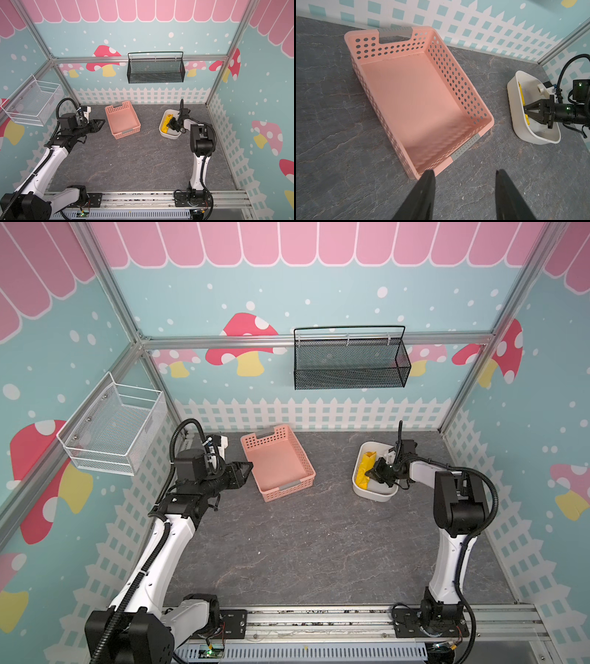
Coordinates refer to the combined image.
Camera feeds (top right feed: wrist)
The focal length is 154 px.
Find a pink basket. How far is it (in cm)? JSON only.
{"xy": [413, 101], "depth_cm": 37.8}
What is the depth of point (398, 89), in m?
0.374
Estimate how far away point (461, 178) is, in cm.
34.9
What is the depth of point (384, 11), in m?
0.432
